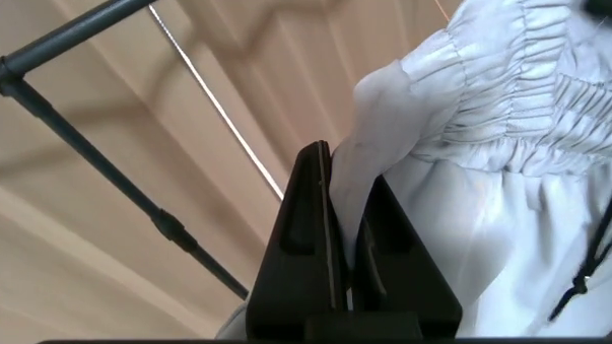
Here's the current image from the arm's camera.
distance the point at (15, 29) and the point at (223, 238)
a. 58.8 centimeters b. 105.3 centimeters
a.

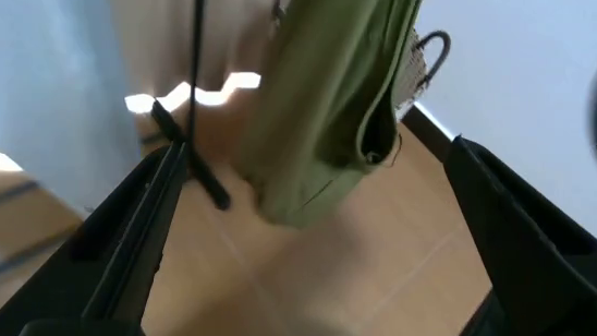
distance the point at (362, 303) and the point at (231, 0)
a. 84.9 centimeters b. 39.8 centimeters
a.

